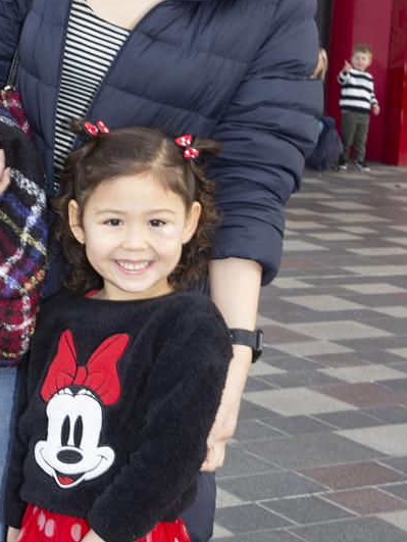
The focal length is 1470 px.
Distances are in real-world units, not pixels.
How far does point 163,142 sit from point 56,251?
272 millimetres

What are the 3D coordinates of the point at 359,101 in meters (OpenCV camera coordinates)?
(1.64, -1.78, 15.50)

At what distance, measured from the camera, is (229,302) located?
243 cm

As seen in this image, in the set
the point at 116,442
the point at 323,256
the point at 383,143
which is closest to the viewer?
the point at 116,442

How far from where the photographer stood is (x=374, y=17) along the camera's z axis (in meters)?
16.7

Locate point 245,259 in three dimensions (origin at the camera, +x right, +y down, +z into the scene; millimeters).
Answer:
(69, -19, 2432)

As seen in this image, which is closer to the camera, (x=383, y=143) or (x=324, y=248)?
(x=324, y=248)

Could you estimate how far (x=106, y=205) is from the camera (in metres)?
2.29

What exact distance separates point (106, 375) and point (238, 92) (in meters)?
0.53

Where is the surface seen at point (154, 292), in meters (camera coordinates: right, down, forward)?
(-0.08, 0.03, 2.36)

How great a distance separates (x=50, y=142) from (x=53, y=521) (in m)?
0.62

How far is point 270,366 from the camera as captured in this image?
259 inches

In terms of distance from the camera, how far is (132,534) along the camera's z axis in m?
2.19

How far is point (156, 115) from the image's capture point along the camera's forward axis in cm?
240

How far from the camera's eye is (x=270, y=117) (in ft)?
7.98

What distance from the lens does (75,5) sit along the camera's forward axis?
8.01 ft

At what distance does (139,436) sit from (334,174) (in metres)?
13.6

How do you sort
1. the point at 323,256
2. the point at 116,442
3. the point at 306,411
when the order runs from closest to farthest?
the point at 116,442 < the point at 306,411 < the point at 323,256

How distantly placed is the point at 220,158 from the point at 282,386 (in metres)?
3.82

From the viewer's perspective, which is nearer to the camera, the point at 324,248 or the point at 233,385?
the point at 233,385

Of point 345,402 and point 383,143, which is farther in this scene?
point 383,143

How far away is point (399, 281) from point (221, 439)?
6.92 metres

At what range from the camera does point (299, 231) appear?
11.0 metres
